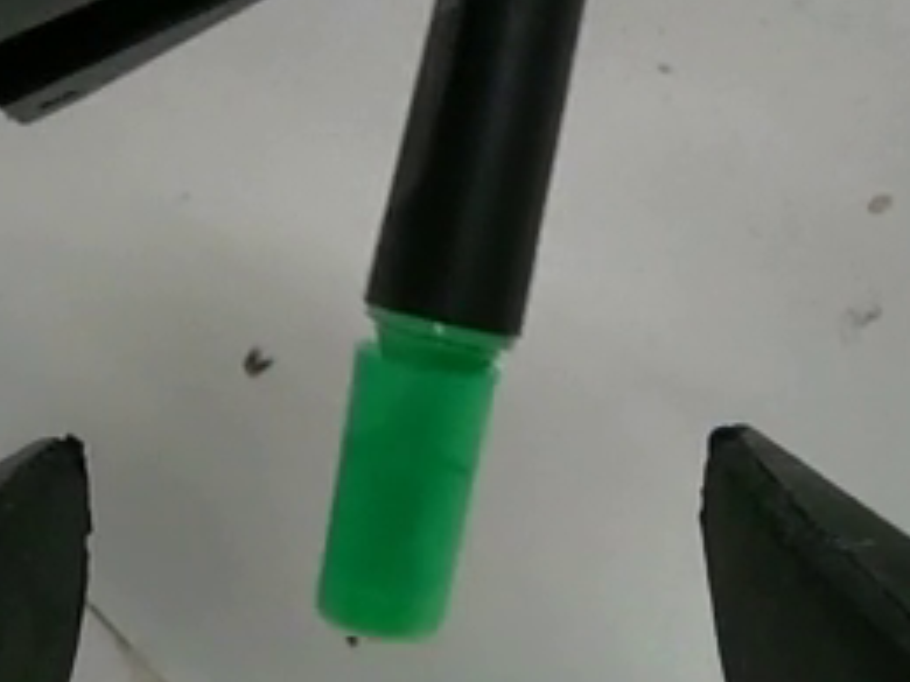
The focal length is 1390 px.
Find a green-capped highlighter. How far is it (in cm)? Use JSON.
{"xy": [449, 288], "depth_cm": 14.6}
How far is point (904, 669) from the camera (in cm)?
8.4
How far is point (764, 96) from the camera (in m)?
0.340
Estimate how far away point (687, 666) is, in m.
0.310
